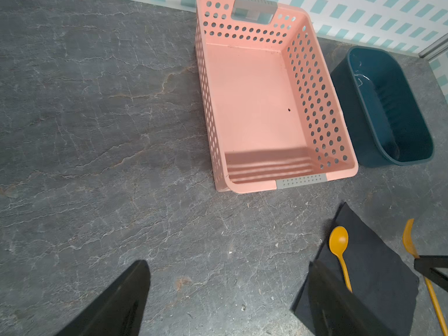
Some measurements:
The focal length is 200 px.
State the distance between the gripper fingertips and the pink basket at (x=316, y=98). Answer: The gap is 13.4 inches.
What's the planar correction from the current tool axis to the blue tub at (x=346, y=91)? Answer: Move the gripper 9.7 inches to the right and 1.1 inches up.
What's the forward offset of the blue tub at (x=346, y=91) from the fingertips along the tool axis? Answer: Close to 13.5 inches.
